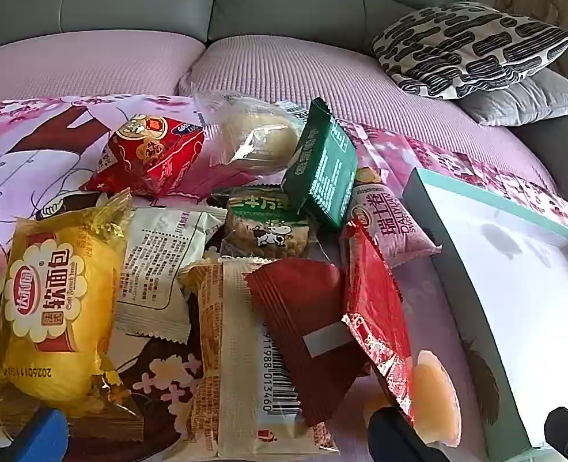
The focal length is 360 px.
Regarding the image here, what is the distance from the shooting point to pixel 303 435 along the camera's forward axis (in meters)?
0.113

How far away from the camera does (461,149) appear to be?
0.488 m

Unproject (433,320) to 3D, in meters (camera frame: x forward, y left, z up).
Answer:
(0.205, -0.096, -0.051)

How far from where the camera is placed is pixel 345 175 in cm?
23.3

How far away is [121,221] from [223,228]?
0.062 meters

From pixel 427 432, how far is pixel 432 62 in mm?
648

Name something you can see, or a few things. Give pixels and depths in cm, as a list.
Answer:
- red bag [155,154]: 19.3 cm
- yellow bread pack [57,310]: 10.6 cm
- green pack [325,166]: 21.4 cm
- beige barcode pack [247,368]: 11.6 cm
- dark red pack [305,327]: 12.0 cm

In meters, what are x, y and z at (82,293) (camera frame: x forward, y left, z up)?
(0.112, 0.073, -0.021)

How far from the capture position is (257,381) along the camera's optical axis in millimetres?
114

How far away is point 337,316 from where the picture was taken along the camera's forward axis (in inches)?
4.80

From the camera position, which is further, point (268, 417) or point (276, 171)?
point (276, 171)

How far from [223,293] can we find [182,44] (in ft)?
2.596

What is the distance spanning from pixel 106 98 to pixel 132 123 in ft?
0.688

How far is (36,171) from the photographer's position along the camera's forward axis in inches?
8.57

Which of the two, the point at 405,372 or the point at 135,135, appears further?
the point at 135,135

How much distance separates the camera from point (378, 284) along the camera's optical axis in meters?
0.135

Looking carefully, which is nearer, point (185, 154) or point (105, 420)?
point (105, 420)

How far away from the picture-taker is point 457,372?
0.179 m
